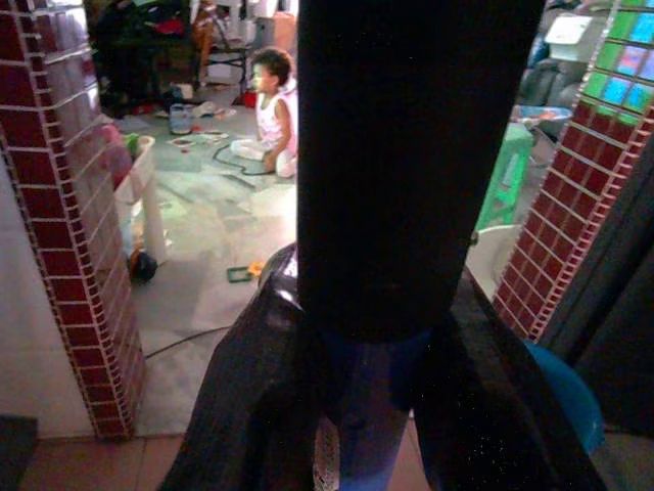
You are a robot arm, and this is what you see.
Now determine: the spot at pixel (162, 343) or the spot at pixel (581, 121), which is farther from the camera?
The spot at pixel (162, 343).
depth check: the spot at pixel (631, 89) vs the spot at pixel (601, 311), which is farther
The spot at pixel (601, 311).
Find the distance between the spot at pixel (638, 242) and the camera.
Around 780 millimetres.
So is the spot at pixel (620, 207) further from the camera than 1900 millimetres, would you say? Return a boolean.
False
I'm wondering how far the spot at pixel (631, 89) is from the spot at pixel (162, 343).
Around 1106 millimetres.
